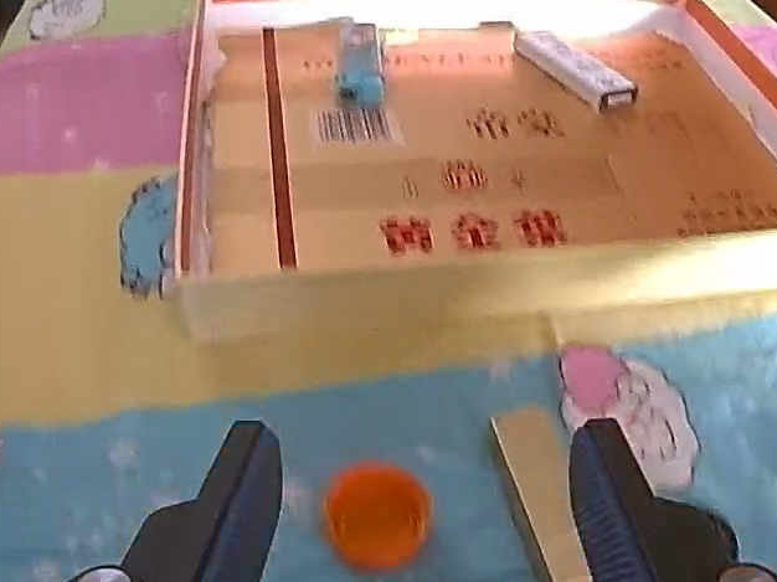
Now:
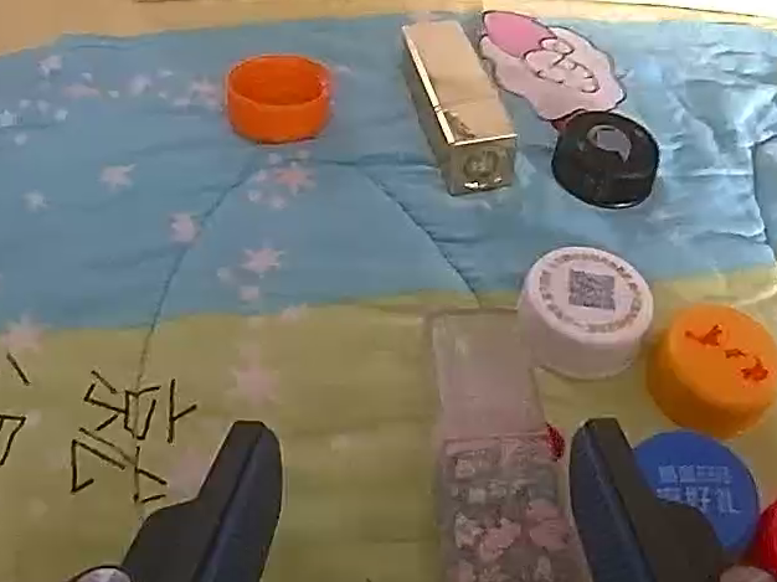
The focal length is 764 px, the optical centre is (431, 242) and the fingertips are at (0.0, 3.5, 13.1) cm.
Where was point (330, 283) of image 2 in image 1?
out of view
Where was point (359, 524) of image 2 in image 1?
out of view
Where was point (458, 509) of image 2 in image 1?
out of view
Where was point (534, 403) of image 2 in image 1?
out of view
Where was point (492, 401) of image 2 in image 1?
out of view
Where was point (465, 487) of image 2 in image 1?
out of view
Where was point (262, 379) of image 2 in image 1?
out of view
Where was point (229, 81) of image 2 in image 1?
[328, 514]
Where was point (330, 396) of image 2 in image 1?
out of view
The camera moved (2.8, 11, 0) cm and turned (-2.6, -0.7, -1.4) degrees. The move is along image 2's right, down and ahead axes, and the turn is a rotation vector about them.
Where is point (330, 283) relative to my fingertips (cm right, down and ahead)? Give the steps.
Match in image 1: out of view, so can't triangulate
Depth: about 17.5 cm
Right of the camera = (x - centre x) * depth / focal length = (330 - 431) * 17.5 / 764 = -2.3 cm
Down from the camera = (y - centre y) * depth / focal length = (283 - 242) * 17.5 / 764 = 0.9 cm
From the fingertips = (right, down, depth) - fingertips = (-2.3, 0.9, 17.5) - (0.0, 3.5, 13.1) = (-2.3, -2.6, 4.4) cm
If I closed now, would that point be between the fingertips? no
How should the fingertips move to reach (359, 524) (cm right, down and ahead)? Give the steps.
Match in image 1: out of view, so can't triangulate
Depth: about 13.4 cm
Right of the camera: about -1.3 cm
Down from the camera: about 5.2 cm
From the fingertips = (right, down, depth) - fingertips = (-1.3, 5.2, 13.4) - (0.0, 3.5, 13.1) = (-1.3, 1.7, 0.3) cm
If I closed now, would that point be between the fingertips? maybe
